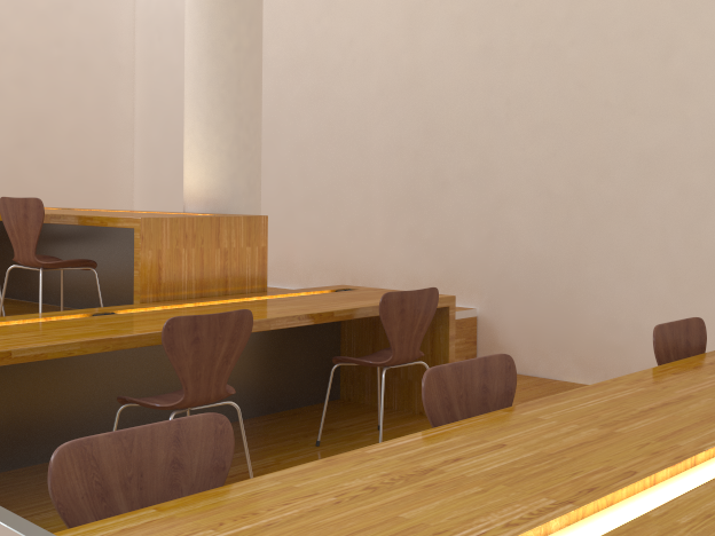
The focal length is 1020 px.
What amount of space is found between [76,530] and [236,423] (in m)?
3.36

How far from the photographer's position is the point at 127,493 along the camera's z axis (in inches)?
71.7

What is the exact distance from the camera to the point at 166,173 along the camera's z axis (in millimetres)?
8519

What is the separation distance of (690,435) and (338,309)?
234cm

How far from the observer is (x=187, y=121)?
5.53 meters

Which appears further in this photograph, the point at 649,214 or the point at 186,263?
the point at 649,214

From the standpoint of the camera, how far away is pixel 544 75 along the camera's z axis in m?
5.99

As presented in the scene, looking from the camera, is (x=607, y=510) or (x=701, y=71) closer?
(x=607, y=510)

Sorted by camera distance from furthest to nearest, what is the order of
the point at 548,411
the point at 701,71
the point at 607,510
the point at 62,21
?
the point at 62,21 > the point at 701,71 > the point at 548,411 > the point at 607,510

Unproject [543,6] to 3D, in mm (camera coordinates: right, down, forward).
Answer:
(1116, -1568, 5970)

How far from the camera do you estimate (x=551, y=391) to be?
18.8 ft

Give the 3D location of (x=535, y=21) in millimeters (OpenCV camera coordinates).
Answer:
(1075, -1488, 6015)

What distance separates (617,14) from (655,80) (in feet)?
1.52

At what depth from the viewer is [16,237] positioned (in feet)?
15.9

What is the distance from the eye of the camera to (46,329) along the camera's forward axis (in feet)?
12.2

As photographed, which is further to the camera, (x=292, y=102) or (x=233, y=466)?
(x=292, y=102)

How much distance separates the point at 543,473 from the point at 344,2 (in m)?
5.66

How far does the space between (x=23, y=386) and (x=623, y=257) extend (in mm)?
3294

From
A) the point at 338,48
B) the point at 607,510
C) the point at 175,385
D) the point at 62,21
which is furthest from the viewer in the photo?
the point at 62,21

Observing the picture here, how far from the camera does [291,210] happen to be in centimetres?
753

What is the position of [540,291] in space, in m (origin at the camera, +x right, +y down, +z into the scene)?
(1.10, 0.14, 6.10)

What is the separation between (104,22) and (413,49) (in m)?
3.16

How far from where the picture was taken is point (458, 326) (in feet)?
20.6
